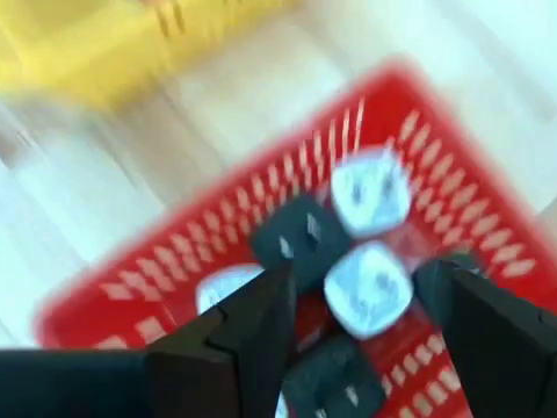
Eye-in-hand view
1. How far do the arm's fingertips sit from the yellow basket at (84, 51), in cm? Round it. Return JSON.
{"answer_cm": 12}
